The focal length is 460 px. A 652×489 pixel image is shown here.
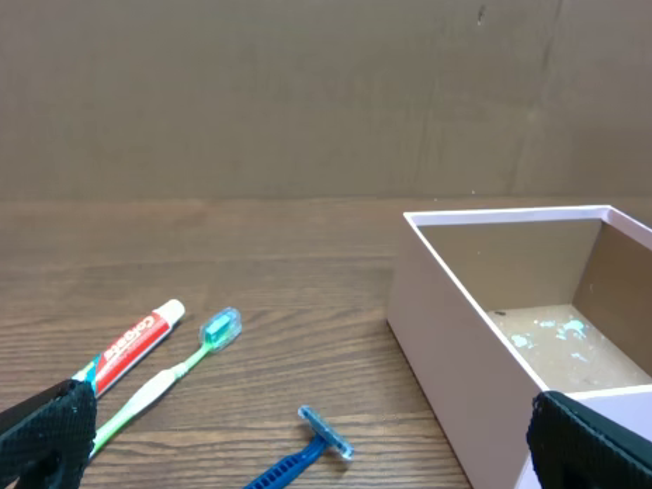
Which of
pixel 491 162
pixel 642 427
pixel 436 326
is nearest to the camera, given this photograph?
pixel 642 427

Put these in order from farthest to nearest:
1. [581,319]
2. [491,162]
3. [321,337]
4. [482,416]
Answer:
1. [491,162]
2. [581,319]
3. [321,337]
4. [482,416]

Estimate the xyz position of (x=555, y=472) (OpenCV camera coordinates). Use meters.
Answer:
(0.044, 0.043, 0.087)

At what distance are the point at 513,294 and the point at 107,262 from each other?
0.393 meters

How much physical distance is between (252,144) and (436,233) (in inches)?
12.19

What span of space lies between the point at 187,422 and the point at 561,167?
60.4 cm

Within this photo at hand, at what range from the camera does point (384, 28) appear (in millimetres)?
529

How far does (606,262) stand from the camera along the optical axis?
1.236ft

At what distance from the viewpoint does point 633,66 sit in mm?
595

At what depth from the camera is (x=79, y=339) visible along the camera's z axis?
1.159 ft

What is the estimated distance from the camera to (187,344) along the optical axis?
0.357 m

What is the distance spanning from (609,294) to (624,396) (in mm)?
217

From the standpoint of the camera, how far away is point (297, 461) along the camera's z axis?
267 millimetres

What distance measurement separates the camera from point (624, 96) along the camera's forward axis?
0.614 m

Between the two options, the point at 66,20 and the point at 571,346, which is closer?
the point at 571,346

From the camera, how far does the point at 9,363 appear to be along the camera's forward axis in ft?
1.069

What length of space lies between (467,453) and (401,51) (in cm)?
44.8

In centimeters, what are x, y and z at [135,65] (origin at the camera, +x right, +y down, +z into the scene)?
(-21.8, -20.5, 51.2)

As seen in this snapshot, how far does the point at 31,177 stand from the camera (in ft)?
1.839

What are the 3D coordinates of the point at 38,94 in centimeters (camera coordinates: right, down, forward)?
(-33.3, -17.3, 51.4)

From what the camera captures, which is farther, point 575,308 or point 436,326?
point 575,308

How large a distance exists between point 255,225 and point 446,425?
0.328 meters

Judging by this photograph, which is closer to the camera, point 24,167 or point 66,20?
point 66,20
